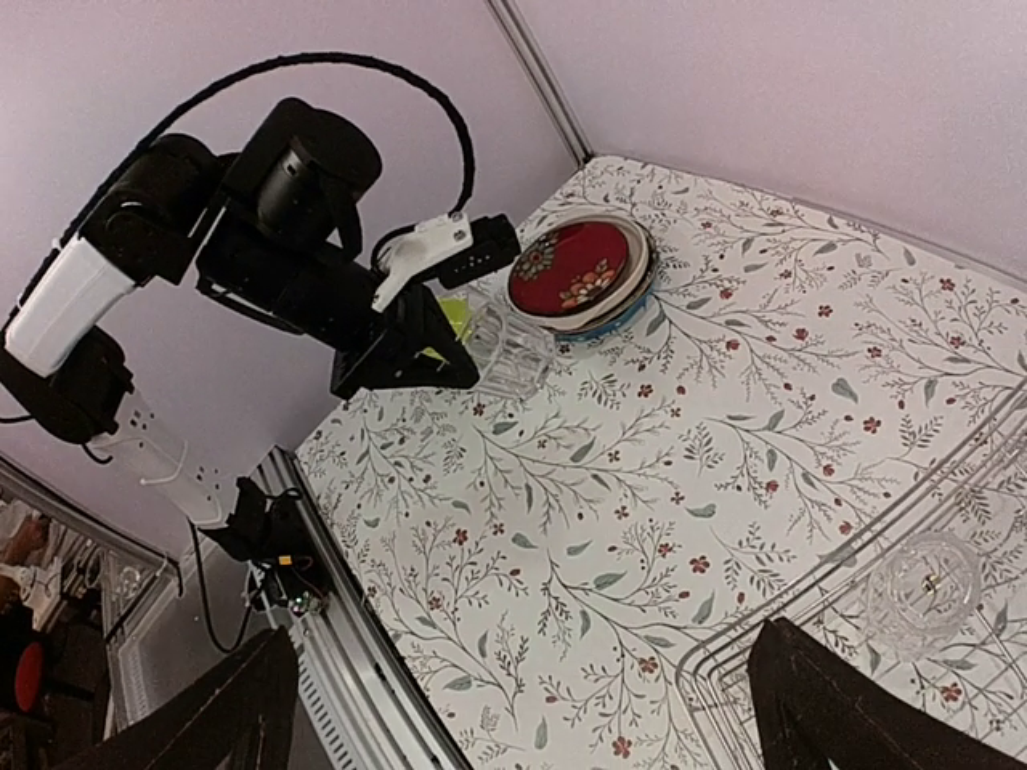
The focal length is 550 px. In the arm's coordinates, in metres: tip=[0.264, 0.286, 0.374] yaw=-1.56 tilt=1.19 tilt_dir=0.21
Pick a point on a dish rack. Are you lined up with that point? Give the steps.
Dish rack: at (971, 496)
Going straight down, the gripper lands at: (738, 717)
Gap right in the picture: about 0.234 m
Gap up in the picture: about 0.116 m
Picture right, in the arm's axes = (cos(yaw), sin(yaw)) = (cos(-1.56), sin(-1.56)) = (0.011, -1.000)
Picture up, in the arm's axes = (-sin(yaw), cos(yaw)) = (1.000, 0.011)
Move = gap right * picture right + gap up * picture up = 0.234 * (0.011, -1.000) + 0.116 * (1.000, 0.011) = (0.119, -0.233) m
Target = tip + move = (0.264, 0.286) + (0.119, -0.233) = (0.383, 0.053) m
Length of the move = sqrt(0.119^2 + (-0.233)^2) = 0.262 m
Lined up (within 0.02 m)? 0.262 >= 0.02, so no
